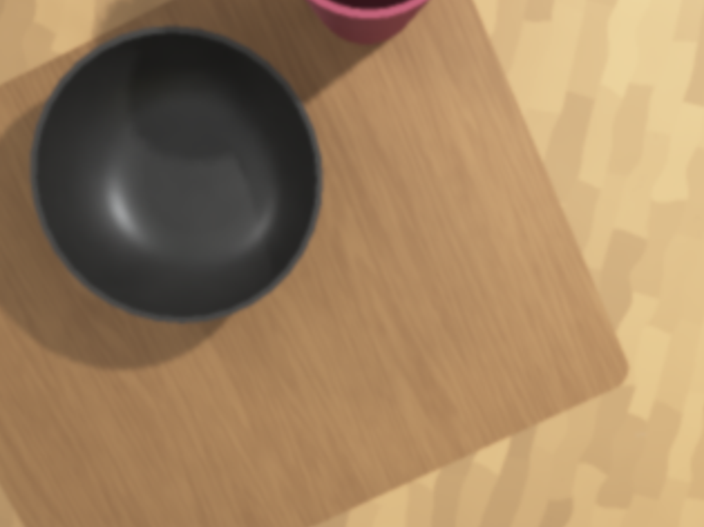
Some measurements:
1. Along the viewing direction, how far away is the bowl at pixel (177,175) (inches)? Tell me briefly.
Looks like 17.8 in.
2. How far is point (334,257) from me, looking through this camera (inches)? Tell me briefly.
I'd estimate 18.0 in.
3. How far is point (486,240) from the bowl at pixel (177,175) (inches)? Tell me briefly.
6.7 in or so.
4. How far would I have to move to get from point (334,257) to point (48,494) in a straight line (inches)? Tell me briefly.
Close to 8.3 in.
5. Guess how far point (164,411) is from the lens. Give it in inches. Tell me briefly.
It's 18.2 in away.
